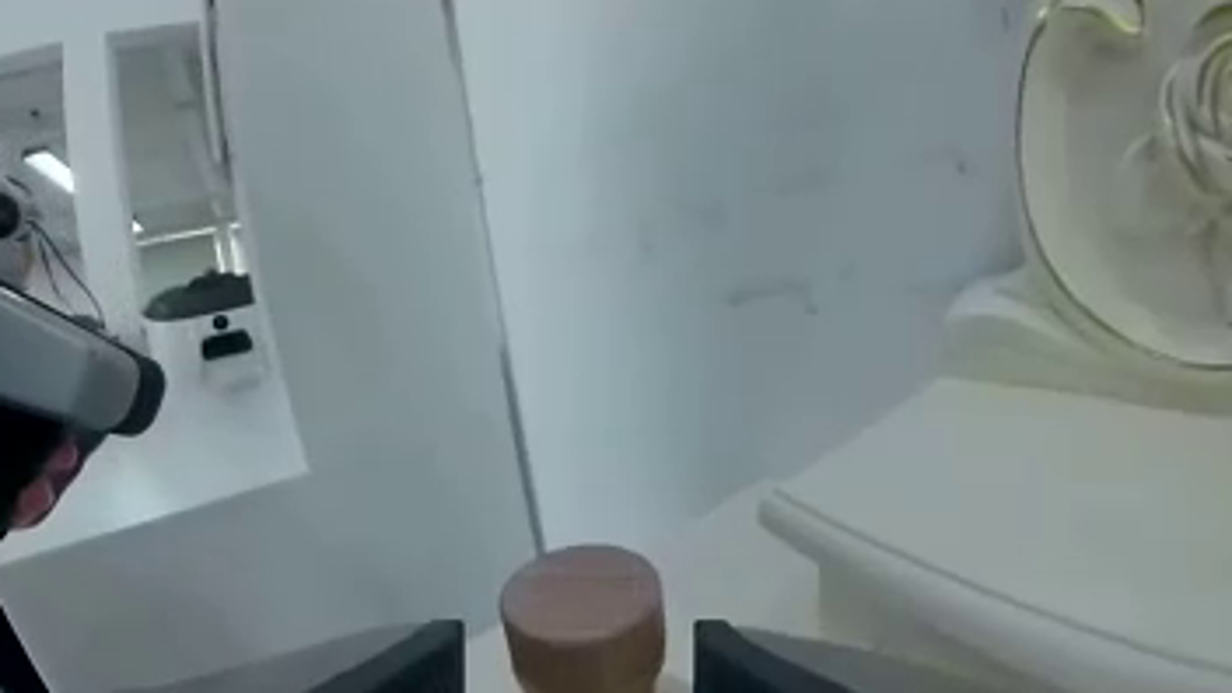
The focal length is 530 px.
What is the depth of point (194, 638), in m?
0.460
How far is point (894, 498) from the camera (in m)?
0.128
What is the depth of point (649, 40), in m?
0.328
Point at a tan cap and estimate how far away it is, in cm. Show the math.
Position in the image: (586, 628)
Edges: (505, 623), (663, 623)
Span in pixels = 663 - 505 = 158 px
Actual span ≈ 2.8 cm
Depth = focal length · actual span / span in pixels = 530 · 2.8 / 158 = 9.4 cm
